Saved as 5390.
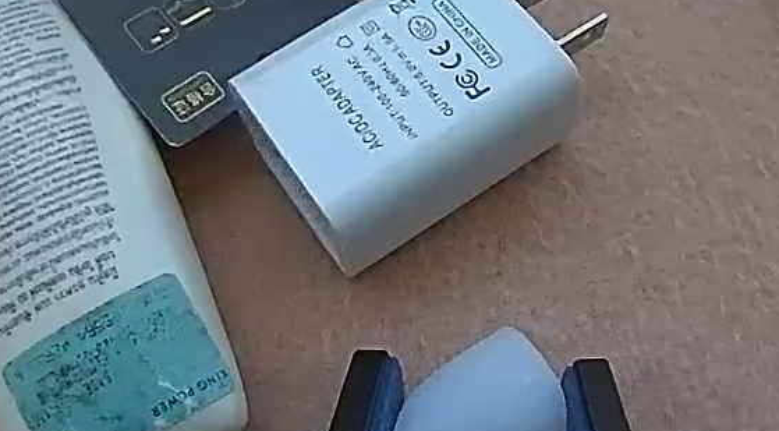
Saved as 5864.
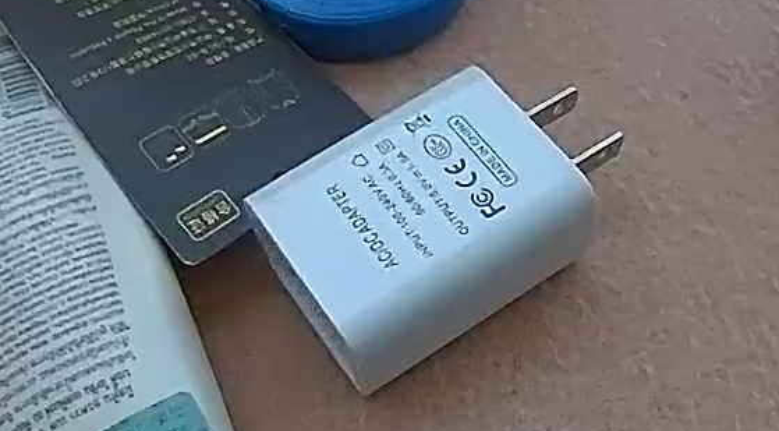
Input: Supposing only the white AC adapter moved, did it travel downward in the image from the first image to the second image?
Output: yes
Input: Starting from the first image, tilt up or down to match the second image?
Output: up
